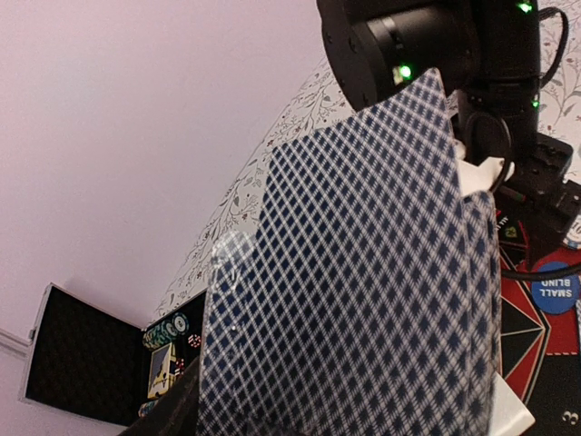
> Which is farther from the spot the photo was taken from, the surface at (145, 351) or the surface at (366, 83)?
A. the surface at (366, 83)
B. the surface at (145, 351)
B. the surface at (145, 351)
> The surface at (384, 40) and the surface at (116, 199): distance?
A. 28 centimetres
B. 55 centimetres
B. 55 centimetres
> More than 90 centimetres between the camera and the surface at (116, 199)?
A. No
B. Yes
A. No
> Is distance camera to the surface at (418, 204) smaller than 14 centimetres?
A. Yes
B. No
A. Yes
